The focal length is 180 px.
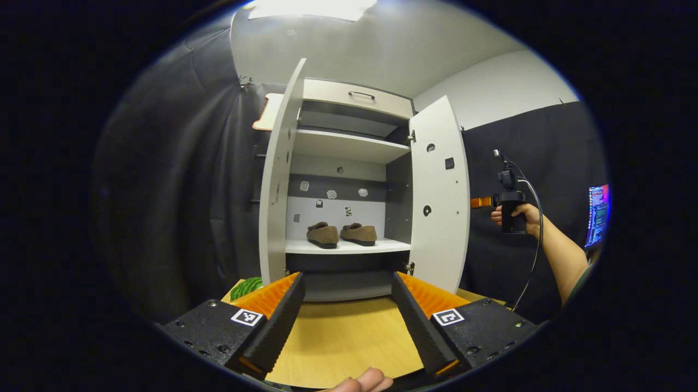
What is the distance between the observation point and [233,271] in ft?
2.159

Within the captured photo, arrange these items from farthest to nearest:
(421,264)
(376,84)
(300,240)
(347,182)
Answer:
(376,84)
(347,182)
(300,240)
(421,264)

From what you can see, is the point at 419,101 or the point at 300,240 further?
the point at 419,101

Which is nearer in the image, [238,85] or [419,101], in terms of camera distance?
[238,85]

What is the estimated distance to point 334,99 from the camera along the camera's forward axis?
0.567 metres

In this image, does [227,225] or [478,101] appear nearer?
[227,225]

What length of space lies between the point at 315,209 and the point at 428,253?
1.724 feet

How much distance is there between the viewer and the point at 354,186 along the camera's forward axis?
2.742 ft

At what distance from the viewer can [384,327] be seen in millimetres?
412

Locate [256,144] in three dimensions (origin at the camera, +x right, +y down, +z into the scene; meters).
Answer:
(-0.478, -0.319, 0.772)

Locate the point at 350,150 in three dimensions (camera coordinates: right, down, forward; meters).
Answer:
(0.009, -0.230, 0.713)

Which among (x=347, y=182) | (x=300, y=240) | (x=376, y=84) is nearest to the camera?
(x=300, y=240)

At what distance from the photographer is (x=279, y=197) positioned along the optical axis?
0.354 metres

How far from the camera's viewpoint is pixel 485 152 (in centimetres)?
94.0

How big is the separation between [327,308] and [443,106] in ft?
2.992

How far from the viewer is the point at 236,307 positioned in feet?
0.209

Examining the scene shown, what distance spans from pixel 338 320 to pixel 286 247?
0.344 metres

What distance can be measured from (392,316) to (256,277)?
0.551m

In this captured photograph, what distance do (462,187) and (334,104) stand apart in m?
0.552

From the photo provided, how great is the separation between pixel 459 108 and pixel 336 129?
1430 mm

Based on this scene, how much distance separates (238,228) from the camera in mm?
722

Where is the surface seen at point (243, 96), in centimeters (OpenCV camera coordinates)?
(-64.8, -71.8, 74.9)

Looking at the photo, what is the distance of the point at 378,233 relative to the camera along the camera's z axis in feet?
2.787
